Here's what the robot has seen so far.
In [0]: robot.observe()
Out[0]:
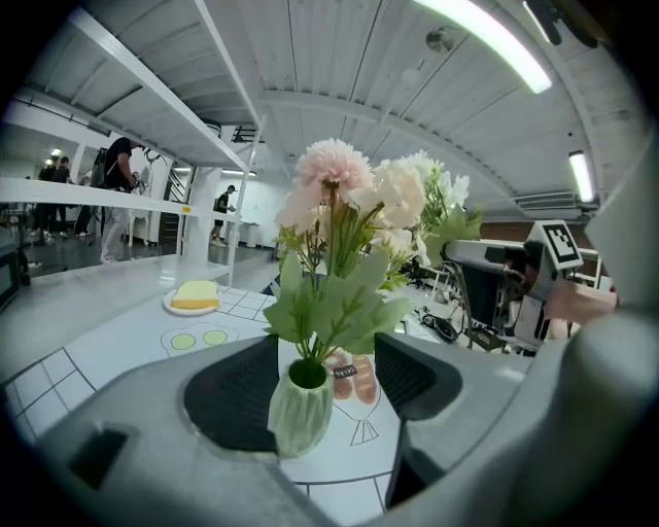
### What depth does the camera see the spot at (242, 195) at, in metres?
Around 1.14 meters

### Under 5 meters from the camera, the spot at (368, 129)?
Yes

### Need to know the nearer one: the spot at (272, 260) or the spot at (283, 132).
The spot at (283, 132)

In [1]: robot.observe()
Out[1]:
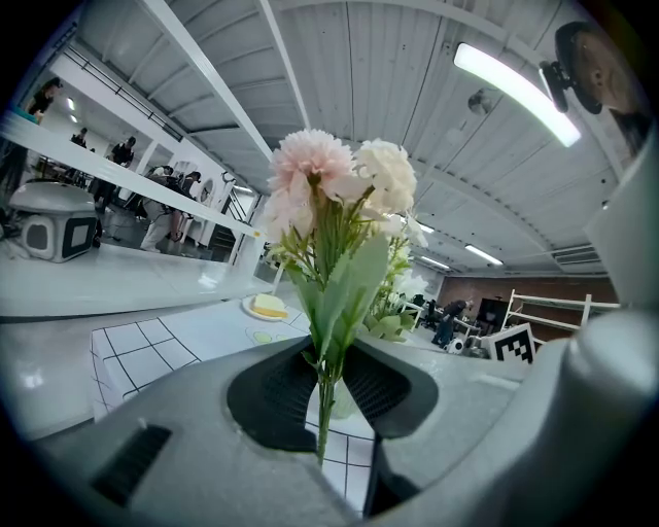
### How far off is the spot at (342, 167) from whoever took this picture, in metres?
Around 0.09 meters

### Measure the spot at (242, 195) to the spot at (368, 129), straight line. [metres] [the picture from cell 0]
Around 2.26 meters

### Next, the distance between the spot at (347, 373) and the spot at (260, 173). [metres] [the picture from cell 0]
Around 5.15 meters

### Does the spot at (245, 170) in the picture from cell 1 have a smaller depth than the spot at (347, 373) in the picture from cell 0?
No

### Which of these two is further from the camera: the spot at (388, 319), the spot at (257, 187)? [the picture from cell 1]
The spot at (257, 187)

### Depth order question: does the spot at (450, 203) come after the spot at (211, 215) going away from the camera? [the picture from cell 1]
Yes

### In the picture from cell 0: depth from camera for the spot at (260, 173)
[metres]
Around 4.04 meters

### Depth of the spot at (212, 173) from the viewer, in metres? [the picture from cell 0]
Around 1.13 meters

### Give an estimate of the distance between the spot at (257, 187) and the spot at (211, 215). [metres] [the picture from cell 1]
Around 0.99 meters

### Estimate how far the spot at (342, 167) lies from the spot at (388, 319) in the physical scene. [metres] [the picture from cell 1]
Around 0.21 meters

